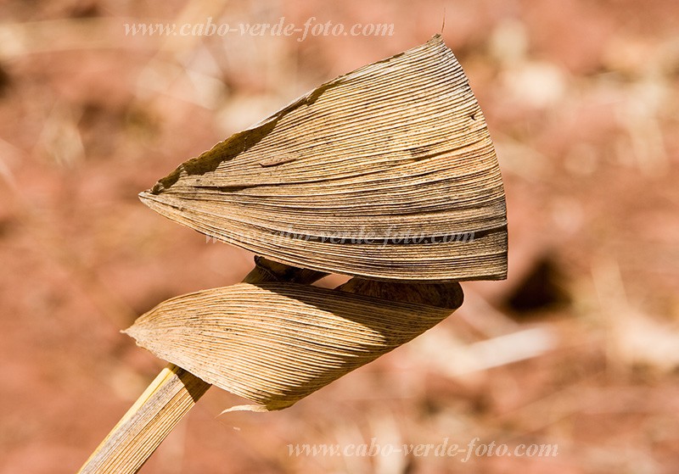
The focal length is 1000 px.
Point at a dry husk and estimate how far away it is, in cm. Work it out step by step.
Location: (359, 178)
Opposite edges: (143, 196), (496, 165)
Apparent size = sqrt((496 - 143)**2 + (196 - 165)**2) = 354 px
True size ~ 8.0 cm
Depth = focal length * true size / apparent size = 1000 * 8.0 / 354 = 22.6 cm
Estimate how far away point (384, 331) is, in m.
0.233
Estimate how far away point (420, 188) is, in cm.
22.4
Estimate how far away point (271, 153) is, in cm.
22.6
